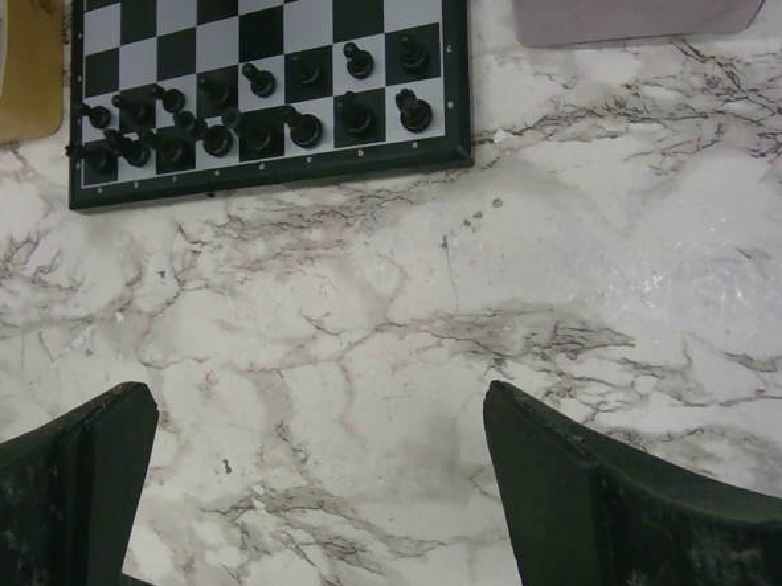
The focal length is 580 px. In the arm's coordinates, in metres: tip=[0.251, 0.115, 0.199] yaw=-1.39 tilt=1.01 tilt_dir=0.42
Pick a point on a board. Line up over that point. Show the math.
Board: at (156, 46)
Where the gripper would land: (451, 382)
Error right in the picture ~ -0.185 m
Error up in the picture ~ 0.225 m
Picture right, in the arm's axes = (cos(yaw), sin(yaw)) = (cos(-1.39), sin(-1.39)) = (0.180, -0.984)
Picture up, in the arm's axes = (-sin(yaw), cos(yaw)) = (0.984, 0.180)
Move = error right * picture right + error up * picture up = -0.185 * (0.180, -0.984) + 0.225 * (0.984, 0.180) = (0.188, 0.223) m
Target = tip + move = (0.251, 0.115) + (0.188, 0.223) = (0.439, 0.338) m
Length of the move = sqrt(0.188**2 + 0.223**2) = 0.292 m
Already lined up (within 0.02 m)? 0.292 >= 0.02, so no
